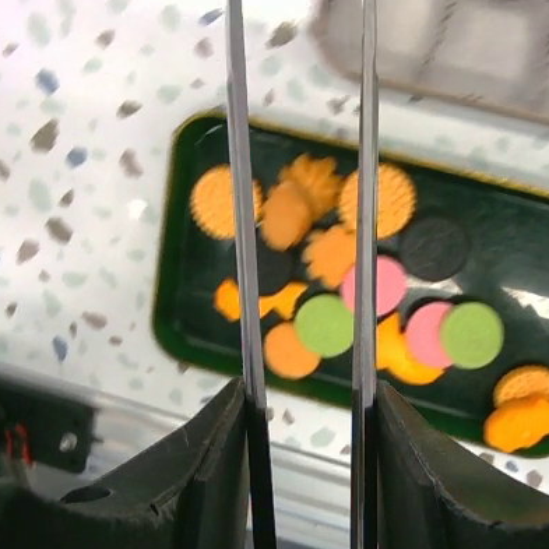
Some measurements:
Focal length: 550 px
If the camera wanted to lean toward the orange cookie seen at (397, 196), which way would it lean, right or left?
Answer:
right
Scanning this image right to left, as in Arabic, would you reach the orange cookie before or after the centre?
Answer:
before
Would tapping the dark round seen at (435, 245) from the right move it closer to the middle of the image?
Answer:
yes
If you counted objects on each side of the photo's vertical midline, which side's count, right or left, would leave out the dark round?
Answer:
left
